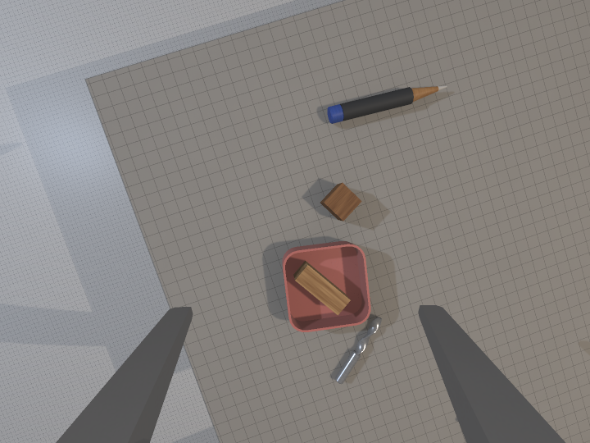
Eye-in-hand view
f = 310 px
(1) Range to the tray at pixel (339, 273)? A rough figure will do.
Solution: About 37 cm
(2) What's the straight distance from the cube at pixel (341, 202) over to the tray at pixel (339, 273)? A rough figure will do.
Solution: About 9 cm
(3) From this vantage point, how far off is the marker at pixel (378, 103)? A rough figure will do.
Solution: About 34 cm
